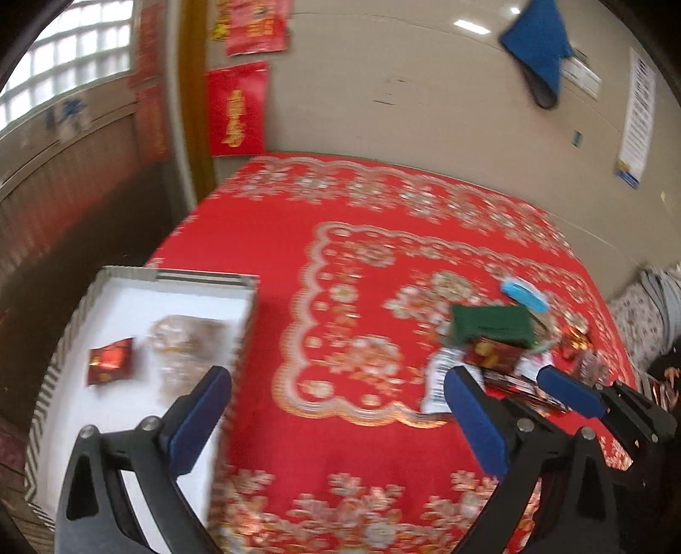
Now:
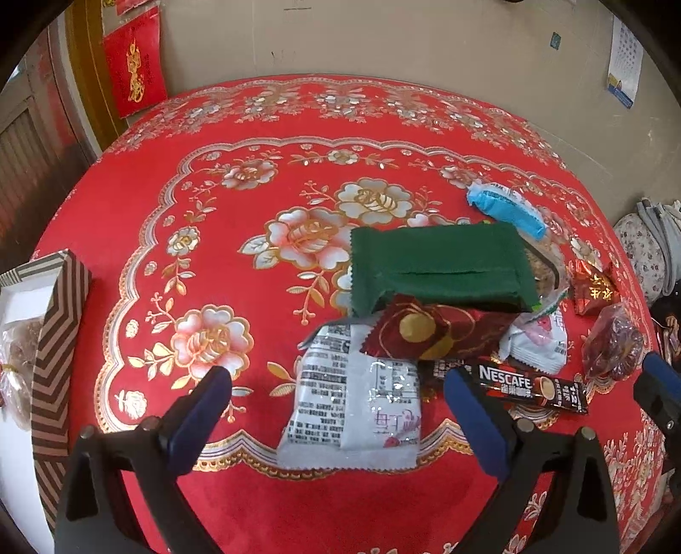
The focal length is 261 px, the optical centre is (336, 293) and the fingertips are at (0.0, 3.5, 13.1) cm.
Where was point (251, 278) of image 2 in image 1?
[395, 323]
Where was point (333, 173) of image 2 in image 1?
[426, 264]
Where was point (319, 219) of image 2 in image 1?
[424, 294]
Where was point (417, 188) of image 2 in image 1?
[474, 280]
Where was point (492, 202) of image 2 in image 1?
[516, 291]
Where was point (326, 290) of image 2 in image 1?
[434, 334]
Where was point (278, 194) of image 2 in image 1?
[398, 274]
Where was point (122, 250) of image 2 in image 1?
[284, 287]
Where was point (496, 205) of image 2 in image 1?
[518, 293]
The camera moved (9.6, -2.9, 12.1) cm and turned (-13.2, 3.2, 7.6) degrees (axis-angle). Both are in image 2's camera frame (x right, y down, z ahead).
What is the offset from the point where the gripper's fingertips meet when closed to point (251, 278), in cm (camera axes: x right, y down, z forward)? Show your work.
Same point in image 1: (395, 323)
Lens distortion: small
Without the rotation = (395, 323) rotated by (13.2, -3.2, -7.6) degrees = (379, 256)
Shift in x = 379 − 251 = 128 px
Pixels from centre = 379 − 336 = 43 px
Depth = (focal length × move right − pixels from centre × move ahead) / shift = (261 × 9.6 − 43 × 12.1) / 128 = (2505.6 − 520.3) / 128 = 1985.3 / 128 = 15.5 cm
Right of the camera ≈ -5.2 cm
Down from the camera ≈ -0.9 cm
From the fingertips = (right, down, depth) − fingertips = (-5.2, -0.9, 15.5) − (0.0, 3.5, 13.1) = (-5.2, -4.4, 2.4) cm
Is that point where the fingertips would close? no
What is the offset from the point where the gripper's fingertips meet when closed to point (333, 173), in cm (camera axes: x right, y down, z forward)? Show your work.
Same point in image 1: (426, 264)
Lens distortion: too large to triangulate
Depth by eye ≈ 20.4 cm
Right of the camera ≈ -0.3 cm
Down from the camera ≈ -10.1 cm
From the fingertips = (right, down, depth) − fingertips = (-0.3, -10.1, 20.4) − (0.0, 3.5, 13.1) = (-0.3, -13.6, 7.3) cm
Is that point where the fingertips would close? no
